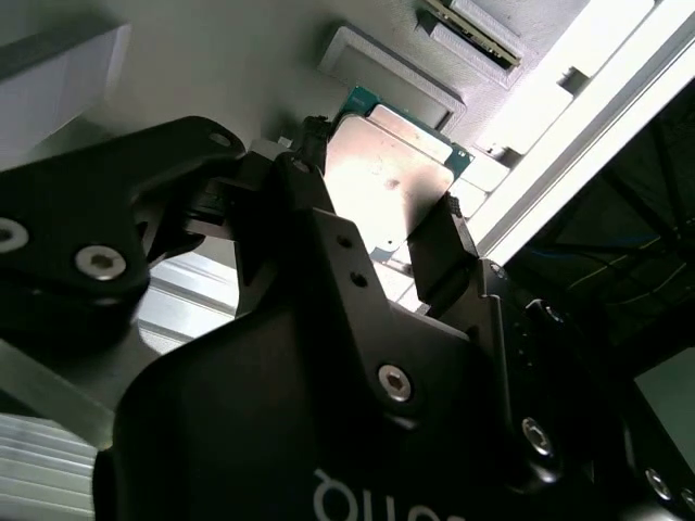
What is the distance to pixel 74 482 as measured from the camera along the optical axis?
1.360ft

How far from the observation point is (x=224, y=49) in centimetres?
16.3

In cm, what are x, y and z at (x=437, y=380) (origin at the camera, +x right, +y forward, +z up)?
(1.8, 8.3, -2.3)

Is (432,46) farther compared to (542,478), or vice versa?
(432,46)

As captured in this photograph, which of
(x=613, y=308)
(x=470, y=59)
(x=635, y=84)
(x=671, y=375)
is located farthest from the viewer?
(x=613, y=308)

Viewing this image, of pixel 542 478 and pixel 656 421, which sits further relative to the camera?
pixel 656 421

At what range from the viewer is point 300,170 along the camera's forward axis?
11.0 cm

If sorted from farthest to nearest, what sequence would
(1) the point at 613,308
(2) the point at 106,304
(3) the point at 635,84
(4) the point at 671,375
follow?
1. (1) the point at 613,308
2. (4) the point at 671,375
3. (3) the point at 635,84
4. (2) the point at 106,304

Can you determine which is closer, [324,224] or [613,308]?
[324,224]

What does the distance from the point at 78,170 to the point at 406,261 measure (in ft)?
0.60

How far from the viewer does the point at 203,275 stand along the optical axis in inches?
9.63

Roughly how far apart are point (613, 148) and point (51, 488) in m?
0.55

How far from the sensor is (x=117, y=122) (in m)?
0.18

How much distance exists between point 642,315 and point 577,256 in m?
0.39

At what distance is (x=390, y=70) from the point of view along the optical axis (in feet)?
0.52

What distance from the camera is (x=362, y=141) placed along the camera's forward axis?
0.14 meters

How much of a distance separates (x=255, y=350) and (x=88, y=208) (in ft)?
0.12

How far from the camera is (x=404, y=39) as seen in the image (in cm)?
16.1

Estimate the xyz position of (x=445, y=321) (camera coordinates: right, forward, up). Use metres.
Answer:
(0.029, 0.123, -0.018)

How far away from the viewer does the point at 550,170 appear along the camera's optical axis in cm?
20.4

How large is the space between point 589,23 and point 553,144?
5.0 centimetres

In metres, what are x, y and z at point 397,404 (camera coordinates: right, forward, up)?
(0.008, 0.064, -0.022)

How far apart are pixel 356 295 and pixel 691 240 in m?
0.99
